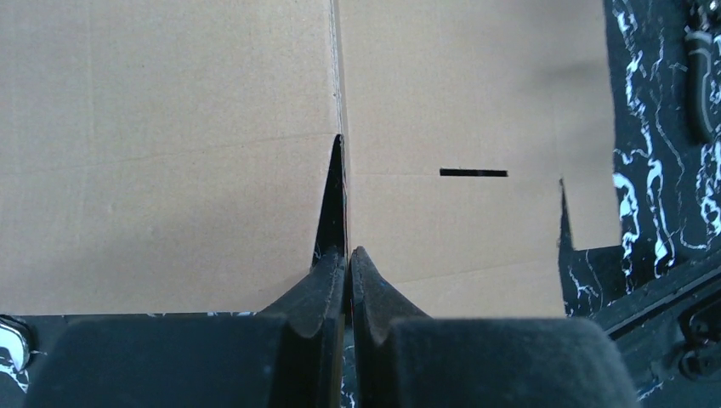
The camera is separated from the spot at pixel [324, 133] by 9.3 in.
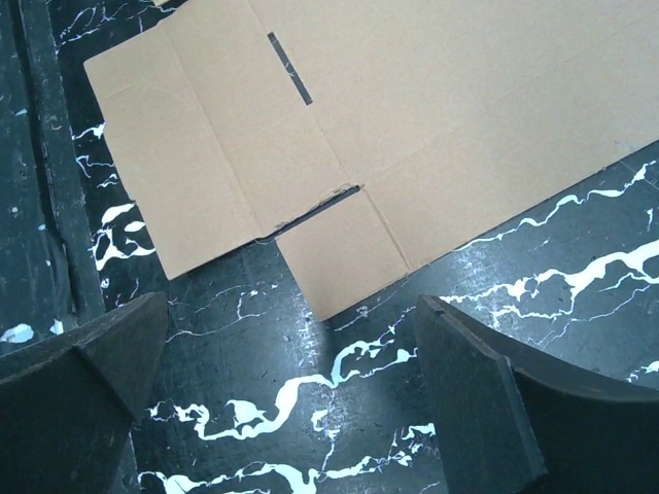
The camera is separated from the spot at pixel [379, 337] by 9.8 in.
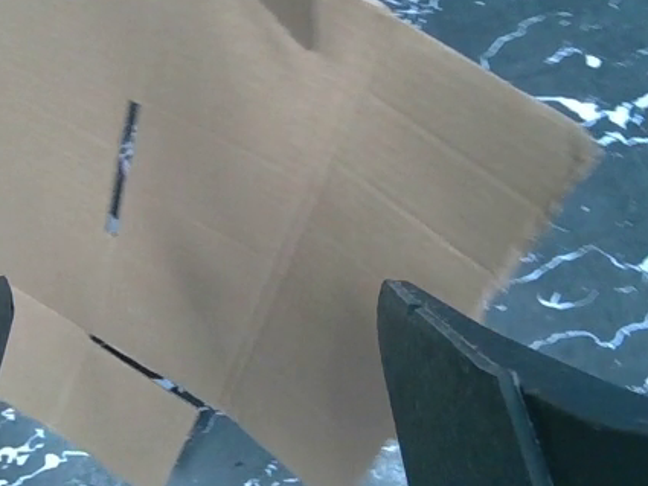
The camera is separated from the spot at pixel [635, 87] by 14.1 in.
